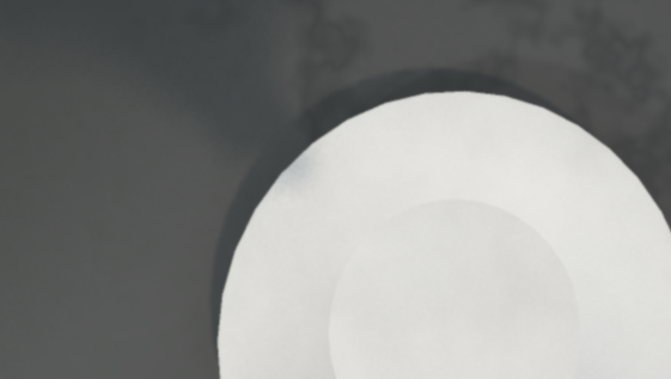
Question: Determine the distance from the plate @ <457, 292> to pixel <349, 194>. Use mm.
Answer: 45 millimeters.

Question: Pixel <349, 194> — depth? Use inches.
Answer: 7.4 inches.

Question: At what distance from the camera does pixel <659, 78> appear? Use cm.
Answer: 21.5 centimeters.

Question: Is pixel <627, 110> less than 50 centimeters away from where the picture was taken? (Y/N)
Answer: Y.

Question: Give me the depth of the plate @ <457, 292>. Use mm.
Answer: 197 millimeters.

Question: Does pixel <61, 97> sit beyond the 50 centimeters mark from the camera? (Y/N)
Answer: N.

